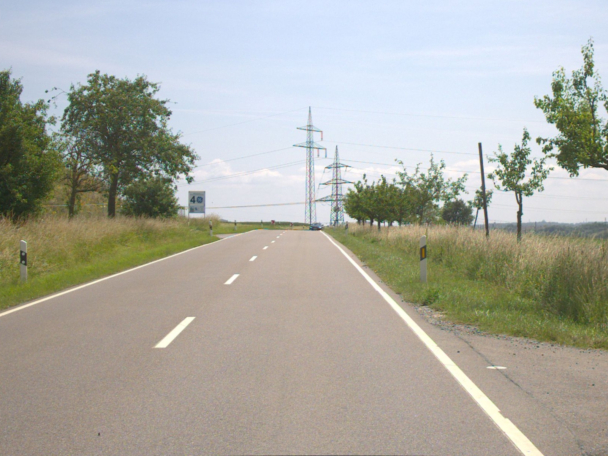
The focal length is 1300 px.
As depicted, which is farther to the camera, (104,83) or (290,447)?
(104,83)

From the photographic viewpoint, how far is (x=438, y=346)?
14.7 m

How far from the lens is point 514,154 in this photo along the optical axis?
31.5 metres

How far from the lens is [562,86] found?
20.8 m

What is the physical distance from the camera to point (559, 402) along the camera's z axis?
414 inches

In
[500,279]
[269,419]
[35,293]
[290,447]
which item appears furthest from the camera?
[500,279]

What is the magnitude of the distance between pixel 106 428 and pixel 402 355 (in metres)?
5.38

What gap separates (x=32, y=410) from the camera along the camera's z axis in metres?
10.0

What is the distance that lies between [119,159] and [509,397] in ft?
171

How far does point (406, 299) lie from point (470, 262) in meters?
12.1

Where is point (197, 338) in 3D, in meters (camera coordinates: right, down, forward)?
(-1.26, 1.30, 15.45)

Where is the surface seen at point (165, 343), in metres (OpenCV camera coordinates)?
(-1.58, 1.31, 14.91)

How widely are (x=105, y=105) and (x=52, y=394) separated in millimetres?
50798

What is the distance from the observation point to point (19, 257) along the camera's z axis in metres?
29.7

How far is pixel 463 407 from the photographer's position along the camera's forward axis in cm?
1021

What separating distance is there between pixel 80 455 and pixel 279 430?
4.97ft

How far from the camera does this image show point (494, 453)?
27.1 ft

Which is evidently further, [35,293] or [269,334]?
[35,293]

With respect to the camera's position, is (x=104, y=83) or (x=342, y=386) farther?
(x=104, y=83)

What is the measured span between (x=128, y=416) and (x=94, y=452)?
1.41 metres

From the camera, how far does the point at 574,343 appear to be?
15.9 meters

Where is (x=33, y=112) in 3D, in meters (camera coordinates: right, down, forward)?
(-8.25, -3.50, 39.74)

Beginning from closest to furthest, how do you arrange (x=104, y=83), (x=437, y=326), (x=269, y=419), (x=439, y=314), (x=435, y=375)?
(x=269, y=419) < (x=435, y=375) < (x=437, y=326) < (x=439, y=314) < (x=104, y=83)
